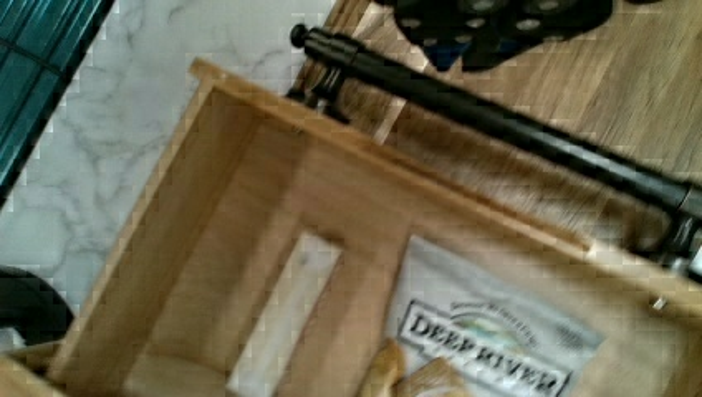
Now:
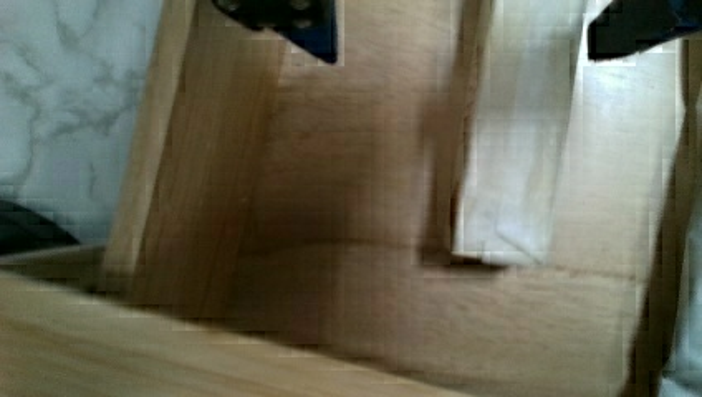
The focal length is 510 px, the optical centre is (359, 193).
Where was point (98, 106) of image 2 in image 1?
[105, 241]
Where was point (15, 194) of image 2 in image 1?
[52, 274]
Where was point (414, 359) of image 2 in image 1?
out of view
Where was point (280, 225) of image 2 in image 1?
[165, 342]
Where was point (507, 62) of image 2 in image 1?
[275, 301]
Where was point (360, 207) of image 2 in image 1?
[207, 344]
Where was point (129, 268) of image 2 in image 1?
[63, 364]
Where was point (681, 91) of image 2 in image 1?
[382, 331]
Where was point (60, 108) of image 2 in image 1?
[86, 236]
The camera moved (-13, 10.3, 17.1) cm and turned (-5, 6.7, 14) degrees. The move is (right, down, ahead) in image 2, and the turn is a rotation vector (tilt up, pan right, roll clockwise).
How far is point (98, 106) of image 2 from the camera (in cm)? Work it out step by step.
Match in image 1: (105, 241)
Lens distortion: small
With the camera's turn undone = (105, 241) rotated by (5, -6.7, -14) degrees = (45, 269)
Disparity in y = 269 − 106 = 163 px
Pixels from centre = 269 − 193 = 76 px
Depth = (focal length × move down − pixels from centre × move ahead) / disparity = (510 × 10.3 − 76 × 17.1) / 163 = (5253 − 1299.6) / 163 = 3953.4 / 163 = 24.3 cm
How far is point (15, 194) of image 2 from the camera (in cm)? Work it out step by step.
Match in image 1: (52, 274)
Lens distortion: small
With the camera's turn undone = (52, 274) rotated by (5, -6.7, -14) degrees = (-3, 317)
Disparity in y = 317 − 194 = 123 px
Pixels from centre = 317 − 193 = 124 px
Depth = (focal length × move down − pixels from centre × move ahead) / disparity = (510 × 10.3 − 124 × 17.1) / 123 = (5253 − 2120.4) / 123 = 3132.6 / 123 = 25.5 cm
